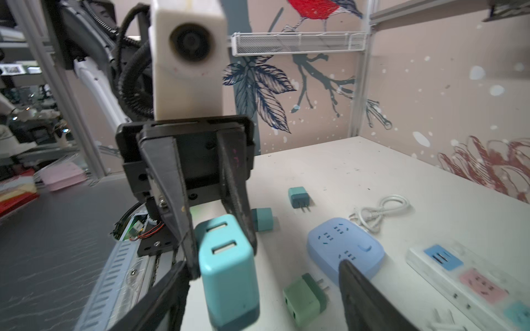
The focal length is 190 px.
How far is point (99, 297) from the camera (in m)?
0.280
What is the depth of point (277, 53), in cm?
63.4
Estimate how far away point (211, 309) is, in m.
0.084
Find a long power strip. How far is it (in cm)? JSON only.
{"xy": [453, 269], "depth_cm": 25.3}
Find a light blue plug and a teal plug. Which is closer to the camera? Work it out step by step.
Light blue plug: pixel (227, 266), depth ~ 8.1 cm
Teal plug: pixel (299, 197), depth ~ 42.7 cm
Comparison: 8.1 < 42.7
Closer to the camera: light blue plug
